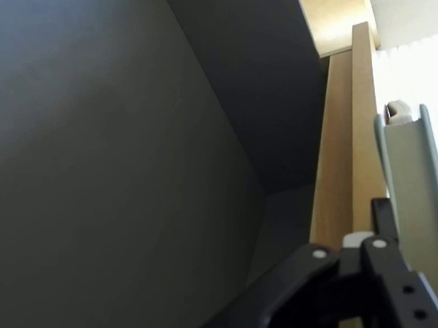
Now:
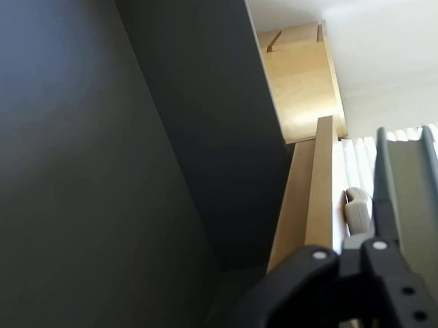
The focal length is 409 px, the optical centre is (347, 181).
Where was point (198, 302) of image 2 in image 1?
[248, 223]
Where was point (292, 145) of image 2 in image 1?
[326, 59]
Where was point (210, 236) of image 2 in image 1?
[251, 160]
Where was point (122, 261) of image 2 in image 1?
[171, 190]
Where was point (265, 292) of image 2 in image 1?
on the gripper
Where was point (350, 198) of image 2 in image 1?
[392, 112]
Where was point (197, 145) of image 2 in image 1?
[228, 66]
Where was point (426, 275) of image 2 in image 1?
moved
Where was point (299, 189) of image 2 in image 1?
[340, 106]
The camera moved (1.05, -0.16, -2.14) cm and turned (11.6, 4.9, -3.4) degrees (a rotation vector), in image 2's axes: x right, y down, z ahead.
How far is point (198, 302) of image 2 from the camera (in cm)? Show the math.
In image 1: (248, 223)
Lens distortion: small
Corrected for the turn = (248, 223) rotated by (-11.6, -4.9, 3.4) degrees = (200, 304)
Parallax in x = 200 − 198 = 2 px, too small to triangulate
Depth ≈ 58.9 cm
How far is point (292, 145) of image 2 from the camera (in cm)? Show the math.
In image 1: (326, 59)
Lens distortion: small
Corrected for the turn = (326, 59) rotated by (-11.6, -4.9, 3.4) degrees = (297, 143)
Parallax in x = 297 − 292 = 5 px, too small to triangulate
Depth ≈ 59.9 cm
